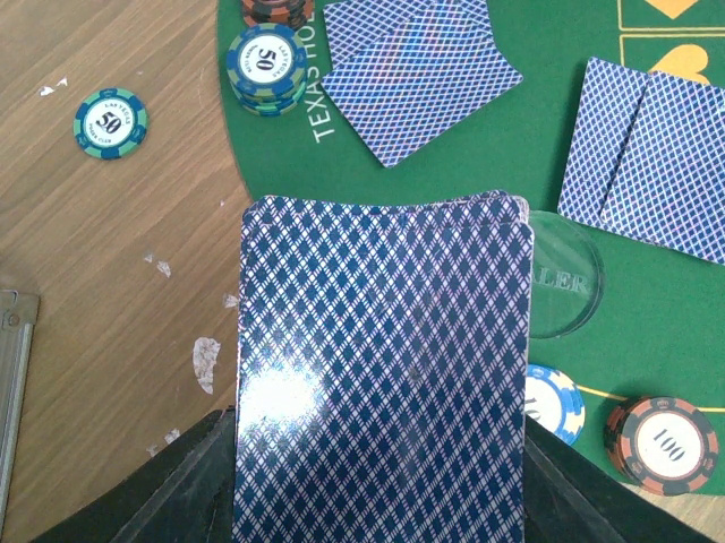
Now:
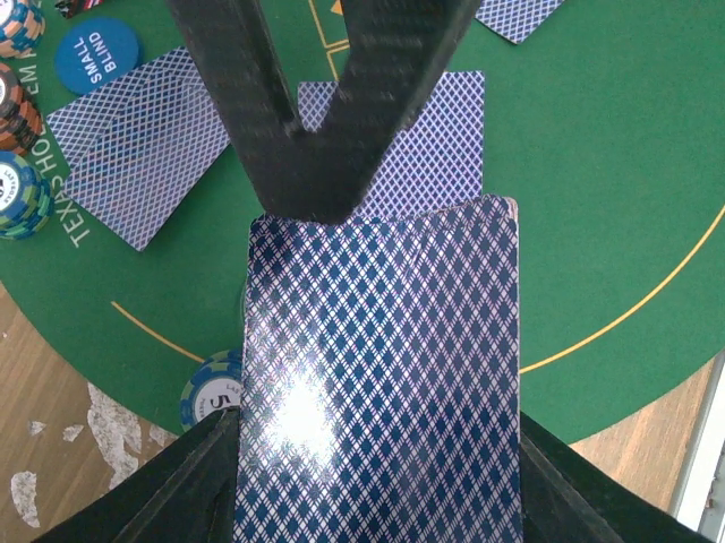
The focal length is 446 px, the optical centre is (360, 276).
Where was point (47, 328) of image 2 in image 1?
hidden
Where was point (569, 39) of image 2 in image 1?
out of view
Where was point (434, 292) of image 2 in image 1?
moved
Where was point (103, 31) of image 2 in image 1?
out of view
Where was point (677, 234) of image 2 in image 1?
out of view
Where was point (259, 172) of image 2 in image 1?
moved
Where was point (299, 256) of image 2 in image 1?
moved
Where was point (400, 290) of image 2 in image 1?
moved
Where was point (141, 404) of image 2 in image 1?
hidden
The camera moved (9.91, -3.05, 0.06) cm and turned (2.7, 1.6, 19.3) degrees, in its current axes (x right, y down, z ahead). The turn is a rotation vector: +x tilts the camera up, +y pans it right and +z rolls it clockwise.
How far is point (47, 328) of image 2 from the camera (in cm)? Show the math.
Same point in image 1: hidden, so can't triangulate
Depth ≈ 22.3 cm
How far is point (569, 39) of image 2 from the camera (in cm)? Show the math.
Same point in image 1: out of view, so can't triangulate
Depth ≈ 22.7 cm
